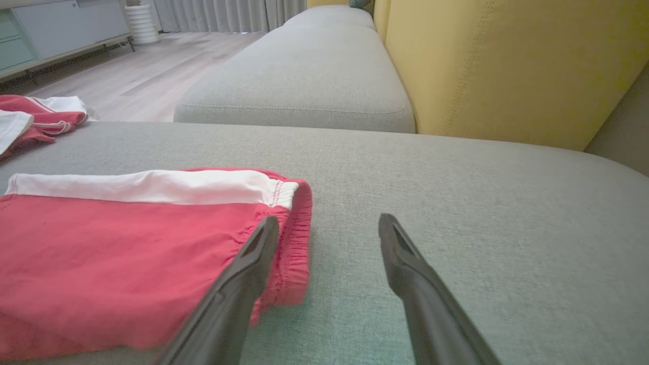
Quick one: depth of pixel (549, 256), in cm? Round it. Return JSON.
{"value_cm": 19}
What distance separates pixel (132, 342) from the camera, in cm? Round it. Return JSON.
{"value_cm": 13}
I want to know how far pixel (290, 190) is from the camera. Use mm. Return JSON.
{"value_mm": 167}
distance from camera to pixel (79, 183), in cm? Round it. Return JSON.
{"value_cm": 21}
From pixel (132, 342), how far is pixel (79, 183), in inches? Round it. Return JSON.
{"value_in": 7}
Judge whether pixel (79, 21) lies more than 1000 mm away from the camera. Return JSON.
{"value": true}
